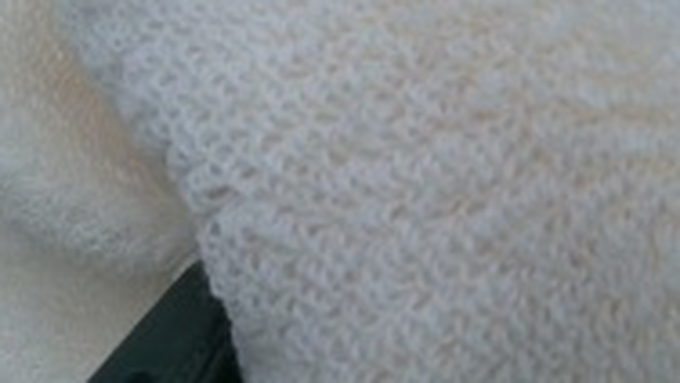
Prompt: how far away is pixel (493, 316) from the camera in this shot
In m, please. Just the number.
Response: 0.075

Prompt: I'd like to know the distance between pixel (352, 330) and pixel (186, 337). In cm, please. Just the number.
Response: 1.8

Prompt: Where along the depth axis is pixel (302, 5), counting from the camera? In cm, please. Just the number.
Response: 8.7

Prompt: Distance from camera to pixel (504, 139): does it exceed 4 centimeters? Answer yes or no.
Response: yes

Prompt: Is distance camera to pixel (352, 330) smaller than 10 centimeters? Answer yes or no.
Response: yes

